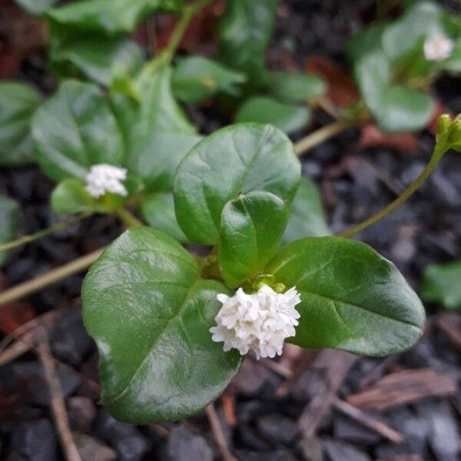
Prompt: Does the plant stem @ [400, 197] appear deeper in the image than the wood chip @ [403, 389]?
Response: No.

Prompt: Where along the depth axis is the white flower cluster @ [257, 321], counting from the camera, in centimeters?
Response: 16.1 cm.

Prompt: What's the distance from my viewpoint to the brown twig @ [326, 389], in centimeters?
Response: 22.1 cm.

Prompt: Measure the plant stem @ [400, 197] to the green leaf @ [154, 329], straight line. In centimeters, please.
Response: 4.8 cm.

